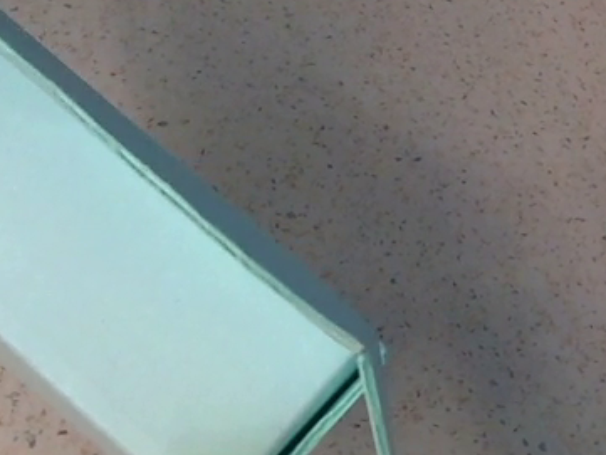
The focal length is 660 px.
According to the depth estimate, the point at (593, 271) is 36 centimeters from the camera.
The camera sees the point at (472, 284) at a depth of 34 centimeters.
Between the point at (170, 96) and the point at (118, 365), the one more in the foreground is the point at (118, 365).
